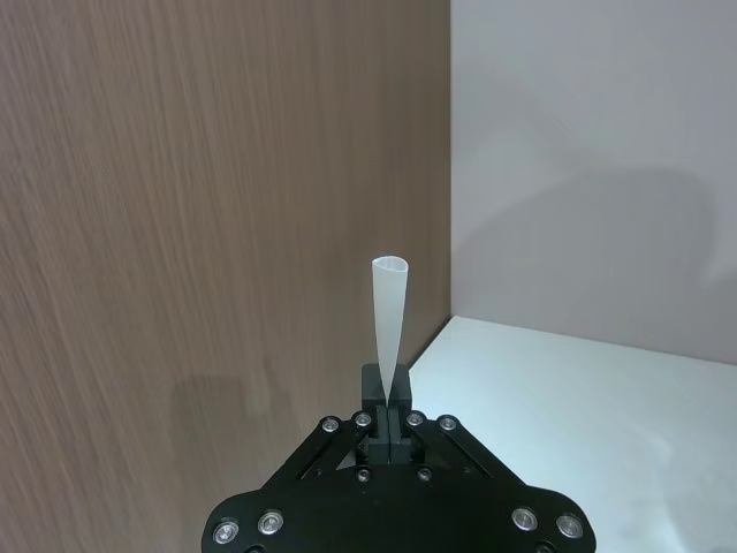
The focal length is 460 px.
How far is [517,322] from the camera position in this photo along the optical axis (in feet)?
2.405

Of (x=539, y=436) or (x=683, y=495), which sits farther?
(x=539, y=436)

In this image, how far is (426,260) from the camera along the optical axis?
2.129 feet

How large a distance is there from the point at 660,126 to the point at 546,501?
569 mm

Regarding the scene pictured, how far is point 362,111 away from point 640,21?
0.348 meters

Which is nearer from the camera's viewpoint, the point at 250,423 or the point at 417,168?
the point at 250,423

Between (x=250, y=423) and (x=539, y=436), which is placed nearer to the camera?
(x=250, y=423)

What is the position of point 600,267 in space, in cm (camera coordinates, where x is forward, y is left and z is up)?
(63.8, -33.0, 1.5)

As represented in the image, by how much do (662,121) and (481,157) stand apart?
22.2 centimetres

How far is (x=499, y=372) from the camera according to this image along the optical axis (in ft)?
2.057

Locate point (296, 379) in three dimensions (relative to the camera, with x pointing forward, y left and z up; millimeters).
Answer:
(414, 65, -92)

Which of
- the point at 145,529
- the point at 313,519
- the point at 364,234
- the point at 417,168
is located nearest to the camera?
the point at 313,519

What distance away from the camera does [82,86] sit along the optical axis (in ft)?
0.722

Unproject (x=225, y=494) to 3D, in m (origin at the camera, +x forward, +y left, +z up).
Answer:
(0.352, 0.111, -0.169)

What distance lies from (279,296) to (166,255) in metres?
0.115

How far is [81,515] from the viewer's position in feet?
0.824

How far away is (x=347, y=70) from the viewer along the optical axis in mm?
411

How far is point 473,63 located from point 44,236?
1.848 ft

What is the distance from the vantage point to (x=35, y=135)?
206 mm

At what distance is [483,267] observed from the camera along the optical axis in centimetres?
72.2

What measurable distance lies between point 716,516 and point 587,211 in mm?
373

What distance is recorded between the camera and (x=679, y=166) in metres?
0.547

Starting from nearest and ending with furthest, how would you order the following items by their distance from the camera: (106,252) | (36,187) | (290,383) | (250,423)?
(36,187)
(106,252)
(250,423)
(290,383)
